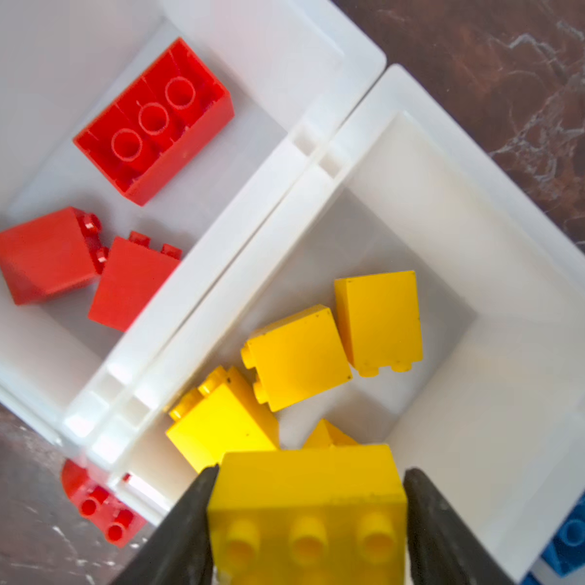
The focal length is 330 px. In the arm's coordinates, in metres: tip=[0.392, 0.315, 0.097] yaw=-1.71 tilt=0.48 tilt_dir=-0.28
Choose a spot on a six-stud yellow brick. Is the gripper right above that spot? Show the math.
Six-stud yellow brick: at (307, 510)
Going straight down, the gripper lands at: (303, 482)
Error right in the picture ≈ -0.001 m
Error up in the picture ≈ 0.005 m (measured in the arm's xy plane; from this camera angle, the point appears below the landing spot)
Picture right, in the arm's axes = (cos(yaw), sin(yaw)) = (cos(-1.71), sin(-1.71)) = (-0.139, -0.990)
Picture up, in the arm's axes = (-sin(yaw), cos(yaw)) = (0.990, -0.139)
Move = error right × picture right + error up × picture up = -0.001 × (-0.139, -0.990) + 0.005 × (0.990, -0.139) = (0.005, 0.000) m
Goal = tip + move = (0.392, 0.315) + (0.005, 0.000) = (0.397, 0.315) m
Length of the move = √(0.005² + 0.000²) = 0.005 m
Lined up (within 0.02 m)? 0.005 < 0.02, so yes
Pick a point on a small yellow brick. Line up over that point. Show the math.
Small yellow brick: at (376, 301)
Going straight down, the gripper lands at: (303, 482)
Error right in the picture ≈ 0.036 m
Error up in the picture ≈ 0.047 m
Picture right, in the arm's axes = (cos(yaw), sin(yaw)) = (cos(-1.71), sin(-1.71)) = (-0.139, -0.990)
Picture up, in the arm's axes = (-sin(yaw), cos(yaw)) = (0.990, -0.139)
Move = error right × picture right + error up × picture up = 0.036 × (-0.139, -0.990) + 0.047 × (0.990, -0.139) = (0.042, -0.042) m
Goal = tip + move = (0.392, 0.315) + (0.042, -0.042) = (0.434, 0.273) m
Length of the move = √(0.042² + (-0.042)²) = 0.059 m
Lined up already (within 0.02 m)? 0.059 ≥ 0.02, so no
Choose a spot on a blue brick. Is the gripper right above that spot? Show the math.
Blue brick: at (577, 545)
Going straight down, the gripper lands at: (303, 482)
Error right in the picture ≈ 0.149 m
Error up in the picture ≈ -0.073 m
Picture right, in the arm's axes = (cos(yaw), sin(yaw)) = (cos(-1.71), sin(-1.71)) = (-0.139, -0.990)
Picture up, in the arm's axes = (-sin(yaw), cos(yaw)) = (0.990, -0.139)
Move = error right × picture right + error up × picture up = 0.149 × (-0.139, -0.990) + (-0.073) × (0.990, -0.139) = (-0.093, -0.137) m
Goal = tip + move = (0.392, 0.315) + (-0.093, -0.137) = (0.299, 0.178) m
Length of the move = √((-0.093)² + (-0.137)²) = 0.166 m
Lined up (within 0.02 m)? 0.166 ≥ 0.02, so no
